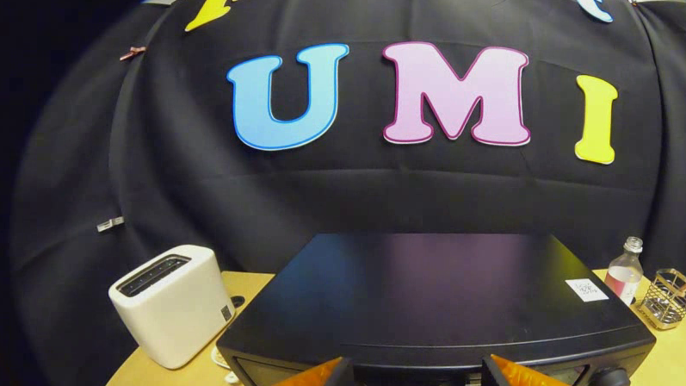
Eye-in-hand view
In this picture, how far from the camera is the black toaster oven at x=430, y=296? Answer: 189 millimetres or so.
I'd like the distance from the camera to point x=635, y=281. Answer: I'd say 230 millimetres.
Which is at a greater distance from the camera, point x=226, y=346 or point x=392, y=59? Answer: That's point x=392, y=59.
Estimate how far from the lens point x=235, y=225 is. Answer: Maybe 723 millimetres.
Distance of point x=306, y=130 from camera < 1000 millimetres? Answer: yes
